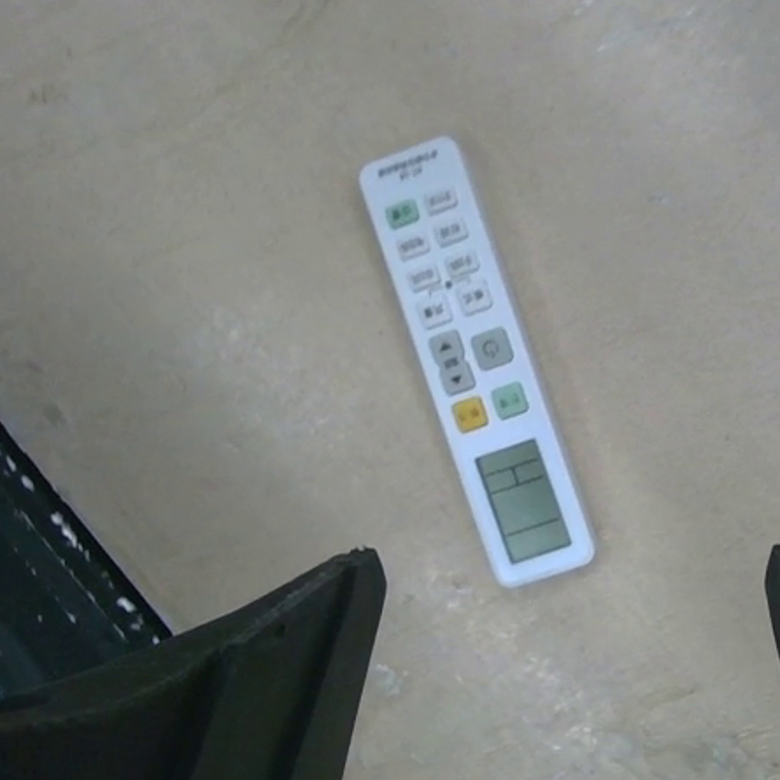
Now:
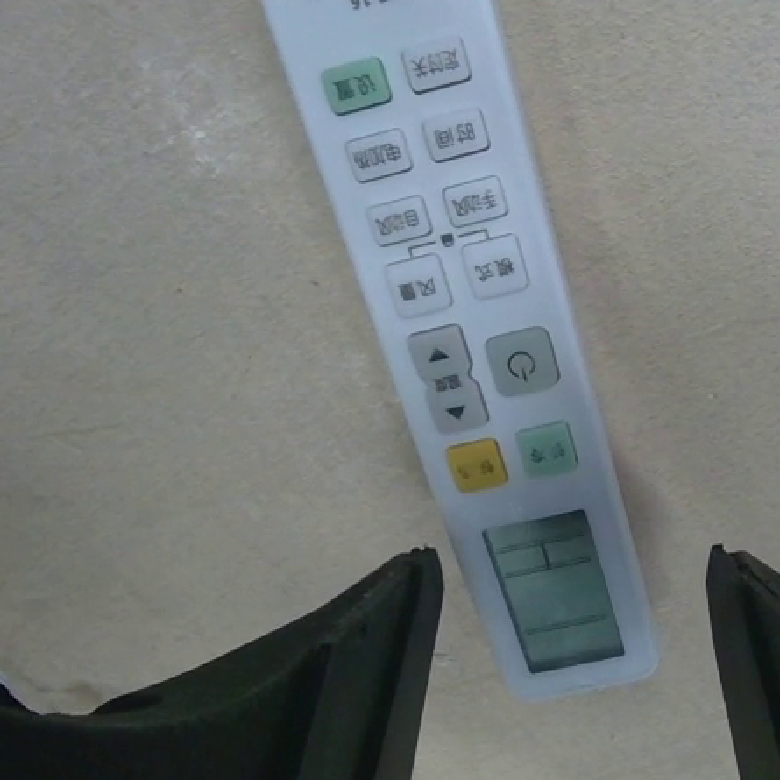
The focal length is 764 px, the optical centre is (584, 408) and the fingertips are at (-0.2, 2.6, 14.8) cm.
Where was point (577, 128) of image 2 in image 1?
[519, 235]
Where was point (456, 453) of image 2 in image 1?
[457, 407]
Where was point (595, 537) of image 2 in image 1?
[544, 459]
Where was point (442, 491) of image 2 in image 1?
[450, 433]
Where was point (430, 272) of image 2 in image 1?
[439, 301]
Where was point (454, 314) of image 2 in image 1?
[454, 324]
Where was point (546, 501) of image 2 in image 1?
[512, 435]
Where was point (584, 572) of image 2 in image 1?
[540, 486]
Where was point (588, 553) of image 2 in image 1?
[541, 472]
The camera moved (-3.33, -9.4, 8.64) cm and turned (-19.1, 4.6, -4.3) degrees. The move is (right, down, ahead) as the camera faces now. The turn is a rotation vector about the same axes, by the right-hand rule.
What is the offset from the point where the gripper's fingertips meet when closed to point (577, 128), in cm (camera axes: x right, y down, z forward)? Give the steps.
In image 1: (519, 235)
Lens distortion: small
Without the rotation = (519, 235) rotated by (19.1, -4.6, 4.3) degrees = (468, -78)
Disparity in y = -78 − 128 = -206 px
Pixels from centre = -78 − 408 = -486 px
Depth = (focal length × move down − pixels from centre × move ahead) ÷ disparity = (764 × (-9.4) − (-486) × 8.64) ÷ (-206) = (-7181.6 − (-4199.04)) ÷ (-206) = -2982.56 ÷ (-206) = 14.5 cm
Right of the camera = (x − centre x) × depth ÷ focal length = (577 − 584) × 14.5 ÷ 764 = -0.1 cm
Down from the camera = (y − centre y) × depth ÷ focal length = (128 − 408) × 14.5 ÷ 764 = -5.3 cm
Offset = (right, down, depth) − fingertips = (-0.1, -5.3, 14.5) − (-0.2, 2.6, 14.8) = (0.1, -7.9, -0.3) cm
If I closed now, would that point be between the fingertips? no
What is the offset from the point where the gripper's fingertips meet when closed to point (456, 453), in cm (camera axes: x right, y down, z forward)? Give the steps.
In image 1: (457, 407)
Lens distortion: small
Without the rotation = (457, 407) rotated by (19.1, -4.6, 4.3) degrees = (393, 127)
Disparity in y = 127 − 453 = -326 px
Pixels from centre = 127 − 408 = -281 px
Depth = (focal length × move down − pixels from centre × move ahead) ÷ disparity = (764 × (-9.4) − (-281) × 8.64) ÷ (-326) = (-7181.6 − (-2427.84)) ÷ (-326) = -4753.76 ÷ (-326) = 14.6 cm
Right of the camera = (x − centre x) × depth ÷ focal length = (456 − 584) × 14.6 ÷ 764 = -2.4 cm
Down from the camera = (y − centre y) × depth ÷ focal length = (453 − 408) × 14.6 ÷ 764 = 0.9 cm
Offset = (right, down, depth) − fingertips = (-2.4, 0.9, 14.6) − (-0.2, 2.6, 14.8) = (-2.2, -1.7, -0.2) cm
If I closed now, would that point be between the fingertips? maybe
